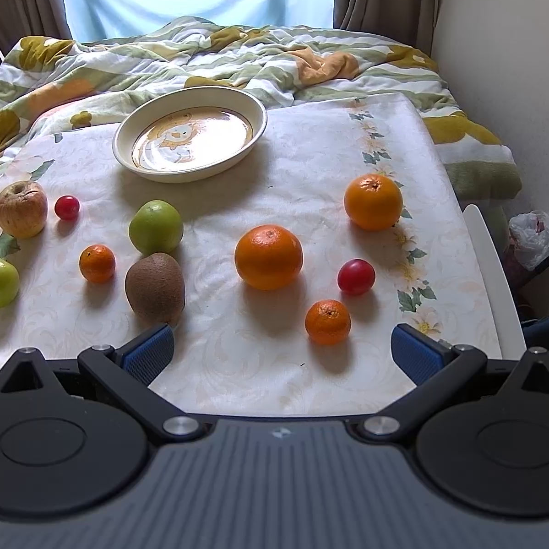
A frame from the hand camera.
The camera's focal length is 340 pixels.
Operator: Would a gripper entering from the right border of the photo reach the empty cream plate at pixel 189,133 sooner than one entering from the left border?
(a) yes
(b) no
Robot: (b)
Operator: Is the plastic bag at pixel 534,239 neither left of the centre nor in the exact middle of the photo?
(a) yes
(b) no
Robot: (a)
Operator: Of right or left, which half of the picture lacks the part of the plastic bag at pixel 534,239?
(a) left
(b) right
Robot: (a)
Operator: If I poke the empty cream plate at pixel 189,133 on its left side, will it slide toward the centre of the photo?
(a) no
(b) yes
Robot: (b)
